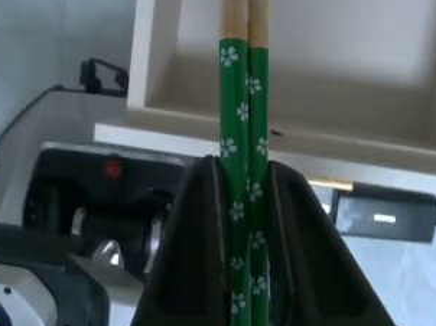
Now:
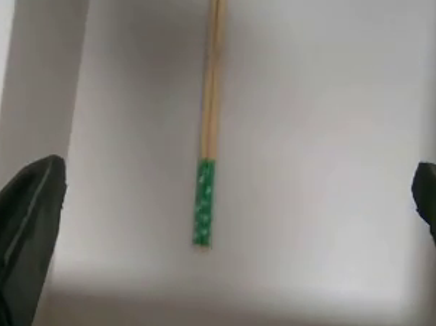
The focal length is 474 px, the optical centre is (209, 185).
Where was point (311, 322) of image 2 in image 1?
[348, 79]
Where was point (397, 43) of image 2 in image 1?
out of view
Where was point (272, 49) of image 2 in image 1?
out of view
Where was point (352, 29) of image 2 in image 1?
out of view
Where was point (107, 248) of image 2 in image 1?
[214, 30]
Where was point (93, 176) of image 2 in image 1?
out of view
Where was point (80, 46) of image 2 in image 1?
out of view
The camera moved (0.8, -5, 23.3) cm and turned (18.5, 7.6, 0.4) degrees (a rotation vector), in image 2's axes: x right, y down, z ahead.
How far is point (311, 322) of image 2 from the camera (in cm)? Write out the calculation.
Match in image 1: (348, 79)
Lens distortion: small
Without the rotation = (348, 79) rotated by (-18.5, -7.6, -0.4) degrees = (279, 234)
Disparity in y = 234 − 322 = -88 px
Pixels from centre = 234 − 185 = 49 px
Depth = (focal length × move down − pixels from centre × move ahead) / disparity = (474 × (-5) − 49 × 23.3) / (-88) = (-2370 − 1141.7) / (-88) = -3511.7 / (-88) = 39.9 cm
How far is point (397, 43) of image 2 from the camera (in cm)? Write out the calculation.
Match in image 1: out of view, so can't triangulate
Estimated depth ≈ 38.7 cm
